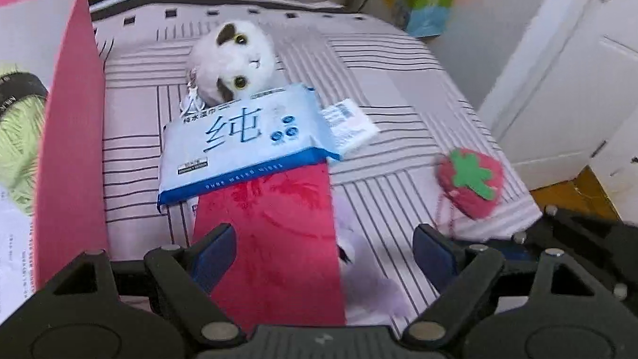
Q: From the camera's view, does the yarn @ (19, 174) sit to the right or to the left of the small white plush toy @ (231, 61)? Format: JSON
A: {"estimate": "left"}
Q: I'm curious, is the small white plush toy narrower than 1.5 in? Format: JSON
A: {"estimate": false}
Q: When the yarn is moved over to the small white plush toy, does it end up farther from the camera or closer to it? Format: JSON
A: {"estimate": "farther"}
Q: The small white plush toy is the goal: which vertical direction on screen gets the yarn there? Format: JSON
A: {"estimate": "up"}
